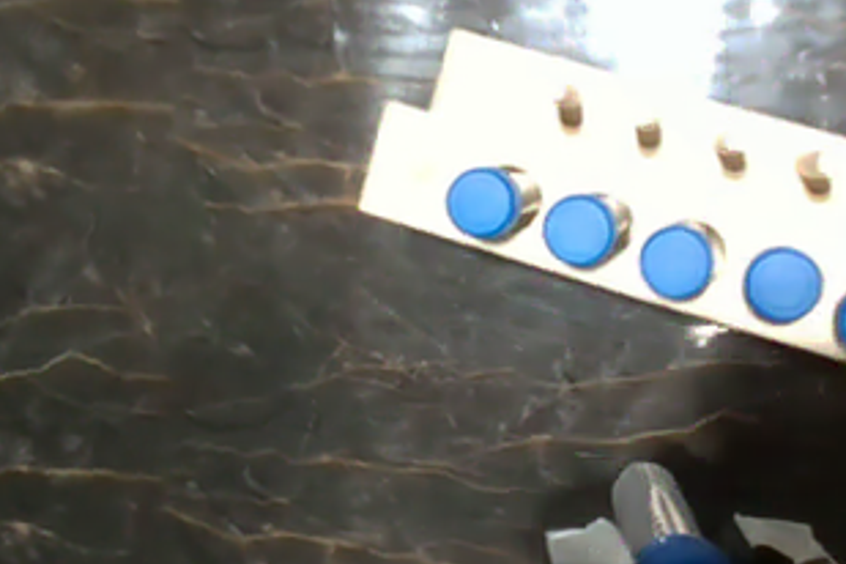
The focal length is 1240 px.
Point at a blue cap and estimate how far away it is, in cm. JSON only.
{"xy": [781, 286], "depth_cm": 34.2}
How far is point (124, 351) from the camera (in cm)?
49.6
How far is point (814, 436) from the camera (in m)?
0.453
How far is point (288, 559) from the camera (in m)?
0.493
